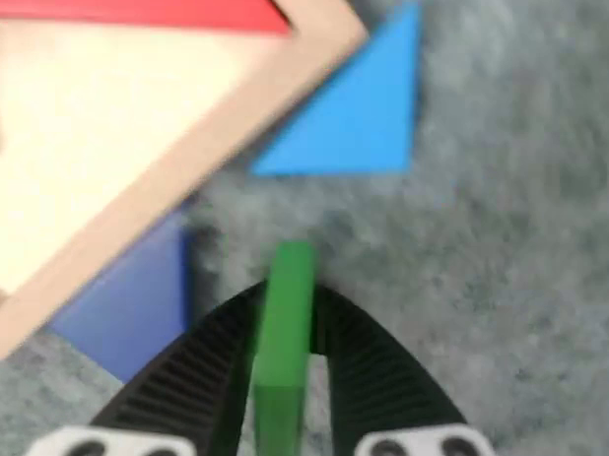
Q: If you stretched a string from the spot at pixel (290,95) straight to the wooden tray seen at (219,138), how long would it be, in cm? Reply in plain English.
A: Just about 2 centimeters.
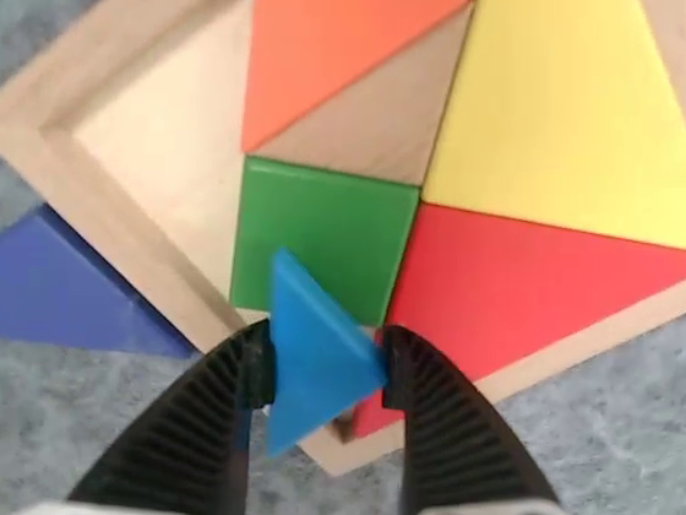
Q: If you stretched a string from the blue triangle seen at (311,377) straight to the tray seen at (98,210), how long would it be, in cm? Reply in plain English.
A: Just about 6 centimeters.
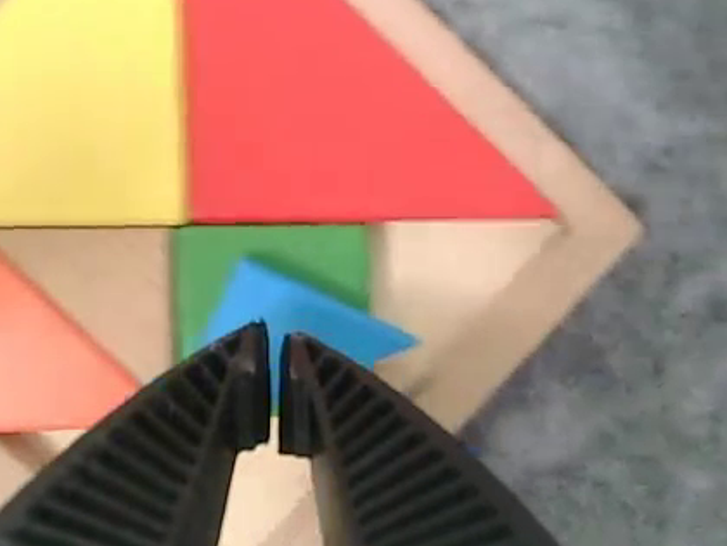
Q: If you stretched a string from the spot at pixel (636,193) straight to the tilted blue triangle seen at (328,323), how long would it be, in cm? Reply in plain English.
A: Just about 7 centimeters.
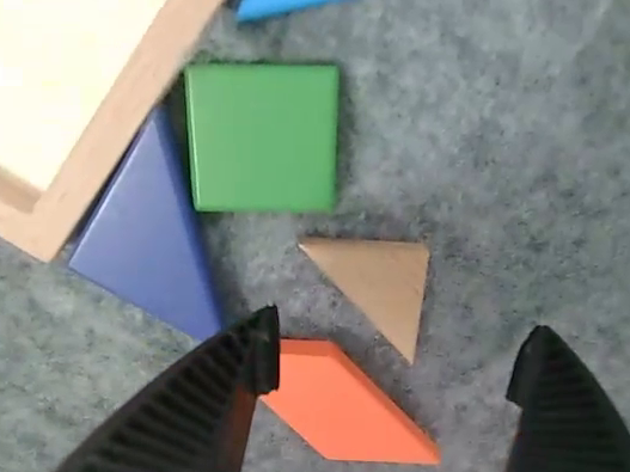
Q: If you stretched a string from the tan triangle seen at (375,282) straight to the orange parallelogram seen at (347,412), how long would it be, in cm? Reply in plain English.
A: Just about 4 centimeters.
